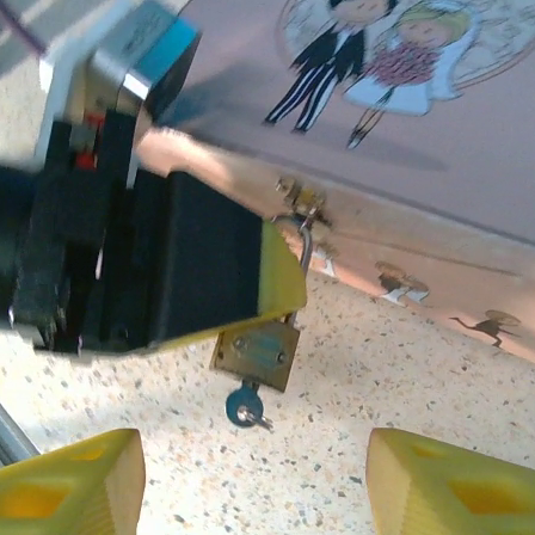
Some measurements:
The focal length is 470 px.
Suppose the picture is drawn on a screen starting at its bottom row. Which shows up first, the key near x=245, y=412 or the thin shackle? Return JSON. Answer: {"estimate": "the key"}
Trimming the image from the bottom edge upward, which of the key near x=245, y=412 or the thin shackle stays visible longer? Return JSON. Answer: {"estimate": "the thin shackle"}
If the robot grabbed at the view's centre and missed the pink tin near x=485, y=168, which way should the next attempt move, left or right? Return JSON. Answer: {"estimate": "right"}
